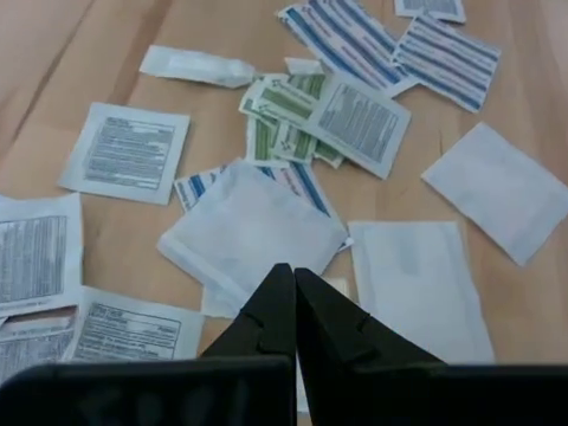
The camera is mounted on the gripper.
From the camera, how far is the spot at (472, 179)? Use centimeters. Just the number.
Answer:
20.2
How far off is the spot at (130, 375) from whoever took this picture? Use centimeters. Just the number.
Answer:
3.4
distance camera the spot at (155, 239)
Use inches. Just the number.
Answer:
6.4
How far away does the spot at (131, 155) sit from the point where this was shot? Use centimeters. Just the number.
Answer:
17.7
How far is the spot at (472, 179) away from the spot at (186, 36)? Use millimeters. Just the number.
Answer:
175
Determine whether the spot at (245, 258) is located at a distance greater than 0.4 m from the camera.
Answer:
no
